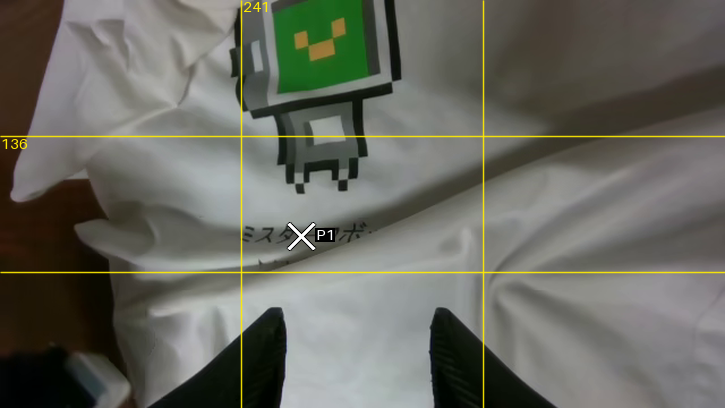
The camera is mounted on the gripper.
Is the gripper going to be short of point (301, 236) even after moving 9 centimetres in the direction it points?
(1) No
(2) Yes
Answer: (2)
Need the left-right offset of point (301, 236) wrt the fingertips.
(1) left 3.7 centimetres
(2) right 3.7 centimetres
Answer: (1)
